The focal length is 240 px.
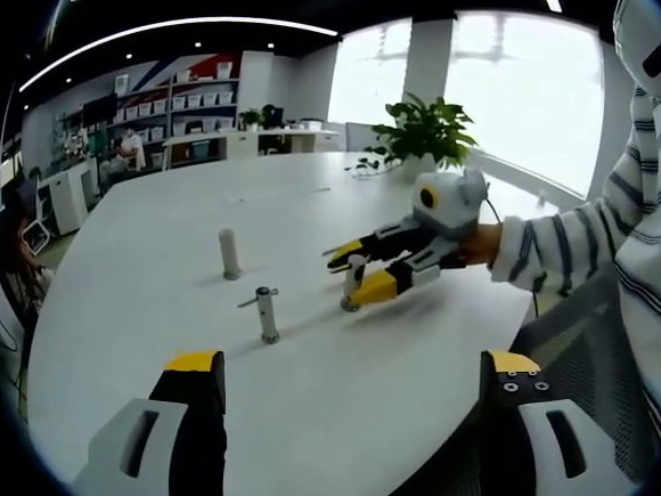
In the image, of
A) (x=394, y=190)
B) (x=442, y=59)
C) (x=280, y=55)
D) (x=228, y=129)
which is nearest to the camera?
(x=394, y=190)

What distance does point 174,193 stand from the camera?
1.941 feet

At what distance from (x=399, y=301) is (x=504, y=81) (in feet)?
8.65

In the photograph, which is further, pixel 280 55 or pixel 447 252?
pixel 280 55

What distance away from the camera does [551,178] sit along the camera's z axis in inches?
56.34

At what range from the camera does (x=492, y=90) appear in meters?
1.63

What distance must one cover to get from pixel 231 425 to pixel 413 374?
172 millimetres

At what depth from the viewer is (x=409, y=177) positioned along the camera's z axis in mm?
874

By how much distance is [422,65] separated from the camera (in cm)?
213.8

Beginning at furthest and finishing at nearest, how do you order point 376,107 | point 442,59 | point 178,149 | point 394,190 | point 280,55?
point 280,55 → point 178,149 → point 376,107 → point 442,59 → point 394,190

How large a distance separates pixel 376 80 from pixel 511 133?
2.13 metres

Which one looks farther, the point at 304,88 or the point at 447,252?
the point at 304,88

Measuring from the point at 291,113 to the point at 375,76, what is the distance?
8.405ft

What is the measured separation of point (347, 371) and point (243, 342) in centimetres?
10.7

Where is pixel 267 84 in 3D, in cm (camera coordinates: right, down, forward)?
(-144.0, -352.3, 426.2)

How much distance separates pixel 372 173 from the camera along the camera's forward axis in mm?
916

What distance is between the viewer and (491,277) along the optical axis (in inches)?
10.57

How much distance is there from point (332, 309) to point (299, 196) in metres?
0.39

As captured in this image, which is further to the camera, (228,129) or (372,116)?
(228,129)

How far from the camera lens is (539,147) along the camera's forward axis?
1445 millimetres

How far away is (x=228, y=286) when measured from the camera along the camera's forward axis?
0.955 ft

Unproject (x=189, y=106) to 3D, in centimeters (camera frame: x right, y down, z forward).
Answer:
(-280.5, -273.2, 353.5)

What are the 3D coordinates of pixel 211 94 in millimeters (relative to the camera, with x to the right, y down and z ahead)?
(-2417, -3017, 3646)
